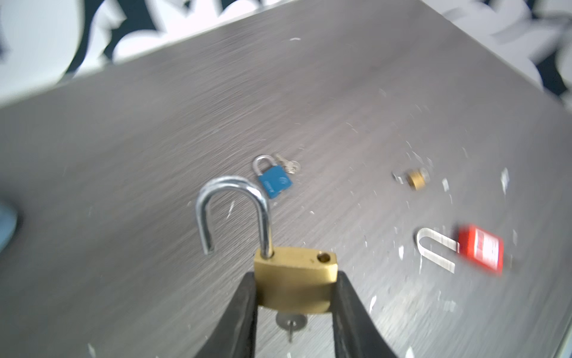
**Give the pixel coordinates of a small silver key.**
290,322

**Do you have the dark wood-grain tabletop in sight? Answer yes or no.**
yes

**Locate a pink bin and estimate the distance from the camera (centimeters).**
not in frame

